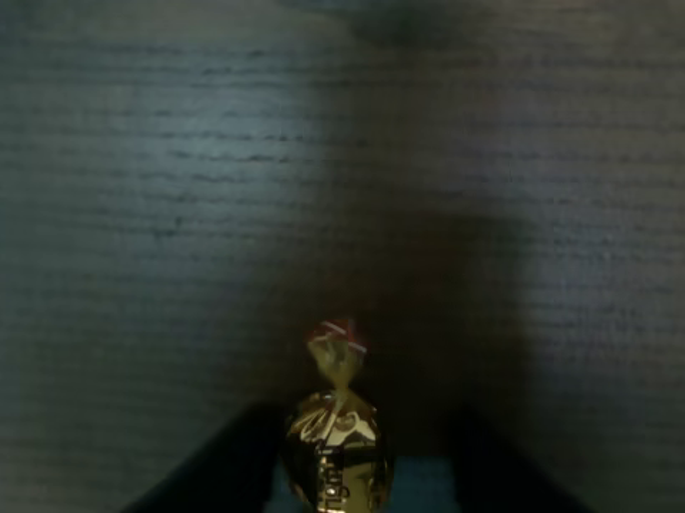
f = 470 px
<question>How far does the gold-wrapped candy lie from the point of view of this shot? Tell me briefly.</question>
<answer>Somewhere near 75mm.</answer>
